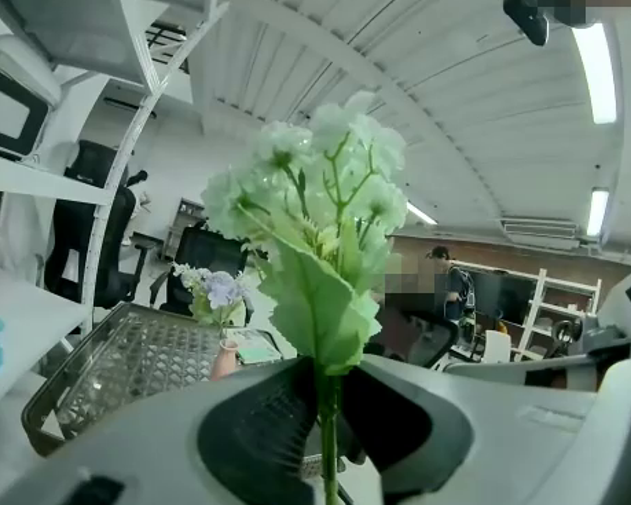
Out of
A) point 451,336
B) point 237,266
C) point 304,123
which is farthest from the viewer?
point 304,123

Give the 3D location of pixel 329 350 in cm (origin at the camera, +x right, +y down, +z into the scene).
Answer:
(0.6, 4.6, 9.2)

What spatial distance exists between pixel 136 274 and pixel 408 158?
3452 mm

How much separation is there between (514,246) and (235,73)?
220.88 inches

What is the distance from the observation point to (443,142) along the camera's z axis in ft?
6.84

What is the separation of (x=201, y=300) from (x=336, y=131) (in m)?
0.45

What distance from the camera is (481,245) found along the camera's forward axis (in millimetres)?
3804

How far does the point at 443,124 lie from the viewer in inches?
76.09

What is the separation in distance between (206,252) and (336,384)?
1.46 metres

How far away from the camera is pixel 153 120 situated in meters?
2.99

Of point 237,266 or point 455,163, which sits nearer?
point 237,266

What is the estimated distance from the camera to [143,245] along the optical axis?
1.08 meters

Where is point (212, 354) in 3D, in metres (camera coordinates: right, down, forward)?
(-0.333, 0.326, 0.592)

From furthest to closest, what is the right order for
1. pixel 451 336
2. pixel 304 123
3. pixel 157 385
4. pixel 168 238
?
pixel 168 238
pixel 304 123
pixel 451 336
pixel 157 385

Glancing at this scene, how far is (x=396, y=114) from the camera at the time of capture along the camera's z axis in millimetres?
2087

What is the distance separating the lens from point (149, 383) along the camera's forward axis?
14.48 inches

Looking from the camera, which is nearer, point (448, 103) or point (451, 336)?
point (451, 336)

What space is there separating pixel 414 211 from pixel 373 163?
4.21 metres

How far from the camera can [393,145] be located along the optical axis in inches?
4.28

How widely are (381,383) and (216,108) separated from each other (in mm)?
3889

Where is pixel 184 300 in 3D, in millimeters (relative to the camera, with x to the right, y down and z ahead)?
(-879, 321, 1254)

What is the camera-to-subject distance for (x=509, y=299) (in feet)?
8.38
